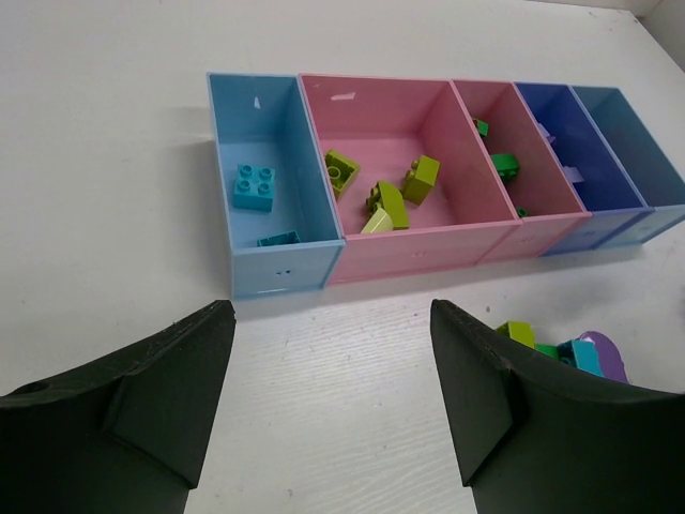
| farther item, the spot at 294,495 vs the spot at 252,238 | The spot at 252,238 |
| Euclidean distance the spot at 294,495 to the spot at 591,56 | 721 millimeters |
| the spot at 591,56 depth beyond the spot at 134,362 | 545 millimeters |
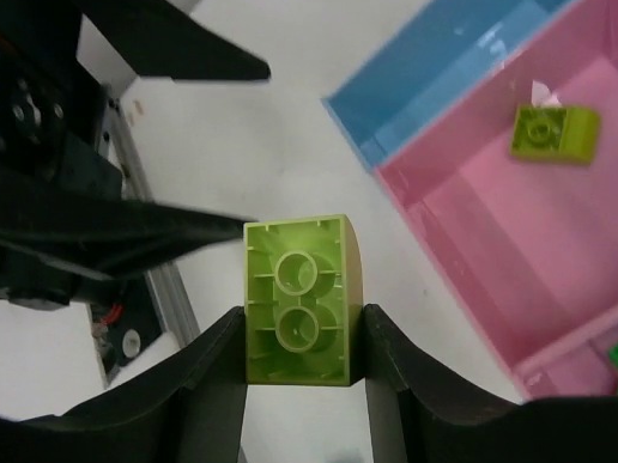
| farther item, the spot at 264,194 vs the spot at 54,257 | The spot at 264,194 |
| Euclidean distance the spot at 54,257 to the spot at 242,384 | 121 millimeters |
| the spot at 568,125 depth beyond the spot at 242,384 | 167 millimeters |
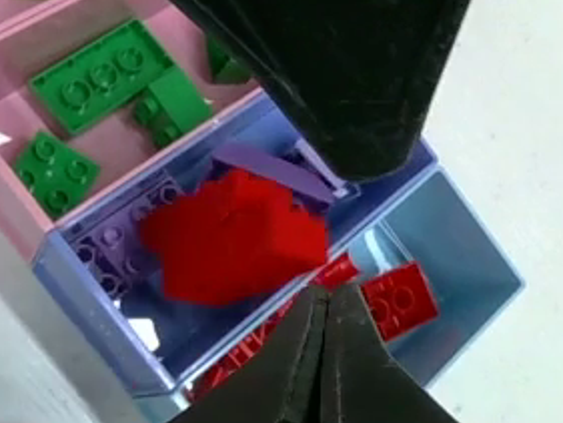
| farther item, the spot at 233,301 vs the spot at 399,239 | The spot at 399,239 |
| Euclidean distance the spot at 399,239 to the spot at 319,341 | 320 millimeters |
